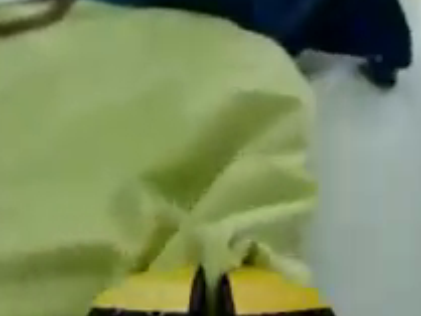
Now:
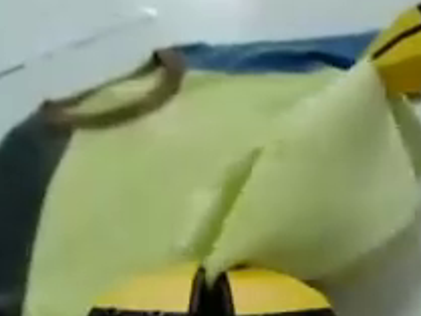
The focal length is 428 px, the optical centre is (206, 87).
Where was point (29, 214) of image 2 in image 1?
out of view
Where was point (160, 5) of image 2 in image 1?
out of view
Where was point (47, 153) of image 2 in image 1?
out of view
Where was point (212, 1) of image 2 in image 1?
out of view
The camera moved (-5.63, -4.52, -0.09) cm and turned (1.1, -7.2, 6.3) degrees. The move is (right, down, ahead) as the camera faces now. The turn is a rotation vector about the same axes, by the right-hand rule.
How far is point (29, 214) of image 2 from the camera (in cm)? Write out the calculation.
Same point in image 1: out of view, so can't triangulate
Estimated depth ≈ 24.4 cm
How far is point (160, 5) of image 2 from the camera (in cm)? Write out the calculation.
Same point in image 1: out of view, so can't triangulate
Estimated depth ≈ 52.5 cm
